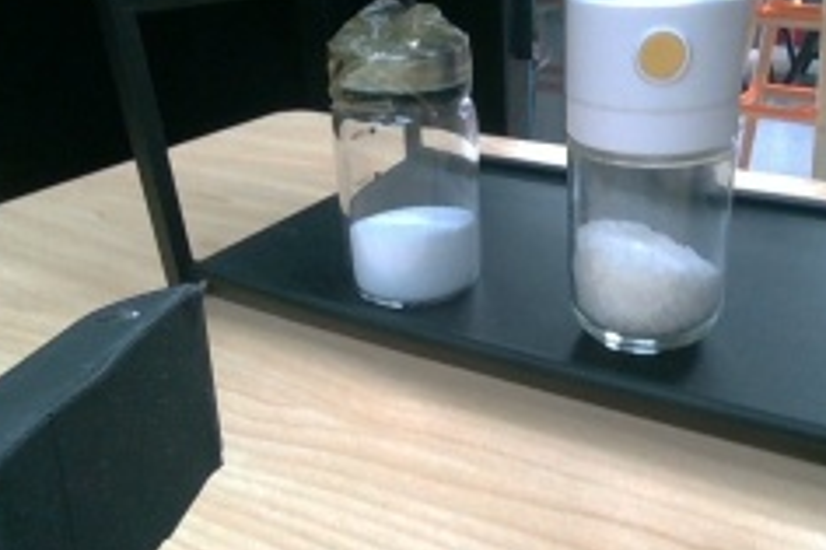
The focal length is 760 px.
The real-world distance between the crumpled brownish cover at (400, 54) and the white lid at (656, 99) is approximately 0.100 m.
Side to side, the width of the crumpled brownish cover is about 0.052 m.
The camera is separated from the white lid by 0.235 m.
